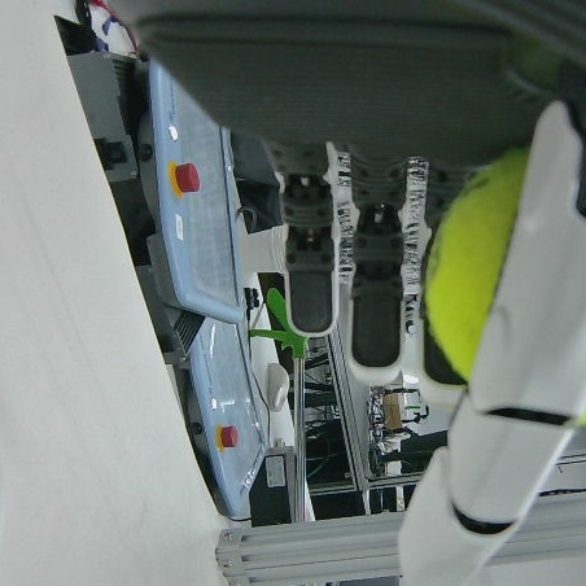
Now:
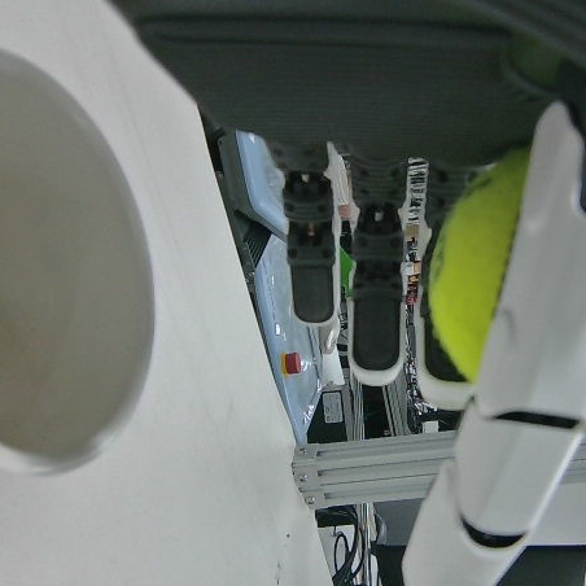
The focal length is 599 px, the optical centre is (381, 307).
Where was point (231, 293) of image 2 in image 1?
[151, 392]
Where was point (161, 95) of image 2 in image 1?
[78, 217]
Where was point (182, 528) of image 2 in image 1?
out of view
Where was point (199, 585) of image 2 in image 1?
out of view
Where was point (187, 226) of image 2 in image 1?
[101, 338]
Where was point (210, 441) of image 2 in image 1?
[118, 548]
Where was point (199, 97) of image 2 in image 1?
on the gripper
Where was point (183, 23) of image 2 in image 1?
on the gripper
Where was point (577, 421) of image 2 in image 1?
on the gripper
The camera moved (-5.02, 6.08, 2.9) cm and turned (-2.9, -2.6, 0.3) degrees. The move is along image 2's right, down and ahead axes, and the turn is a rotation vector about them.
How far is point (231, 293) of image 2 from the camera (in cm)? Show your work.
Match in image 1: (151, 392)
Lens distortion: small
Without the rotation = (151, 392) rotated by (2.9, 2.6, -0.3) degrees = (183, 361)
Parallax in y = 361 − 293 = 68 px
Pixels from centre = 361 − 307 = 54 px
Depth = (focal length × move down − pixels from centre × move ahead) ÷ parallax = (599 × 6.08 − 54 × 2.9) ÷ 68 = (3641.92 − 156.6) ÷ 68 = 3485.32 ÷ 68 = 51.3 cm
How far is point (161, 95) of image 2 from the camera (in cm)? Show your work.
Match in image 1: (78, 217)
Lens distortion: small
Without the rotation = (78, 217) rotated by (2.9, 2.6, -0.3) degrees = (108, 190)
Parallax in y = 190 − 95 = 95 px
Pixels from centre = 190 − 307 = -117 px
Depth = (focal length × move down − pixels from centre × move ahead) ÷ parallax = (599 × 6.08 − (-117) × 2.9) ÷ 95 = (3641.92 − (-339.3)) ÷ 95 = 3981.22 ÷ 95 = 41.9 cm
